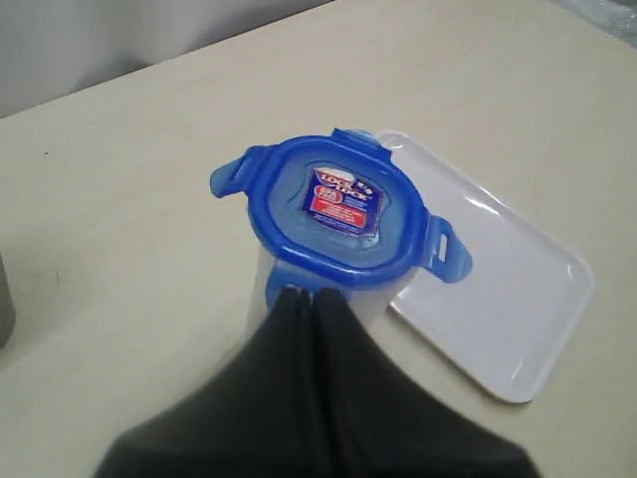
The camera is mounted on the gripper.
What's the camera depth reading for the spot at (243, 268)? 0.403 m.
Depth-wise, which is further back, the spot at (346, 36) or the spot at (296, 214)? The spot at (346, 36), by depth.
In this image, is the spot at (525, 84) over 1 m away from the camera? Yes or no? No.
Estimate depth: the spot at (609, 323). I'd estimate 0.446 m.
the depth at the spot at (586, 39)? It's about 0.846 m away.
Judge whether the spot at (120, 210) lies more than 0.21 m away from the camera. Yes or no? Yes.
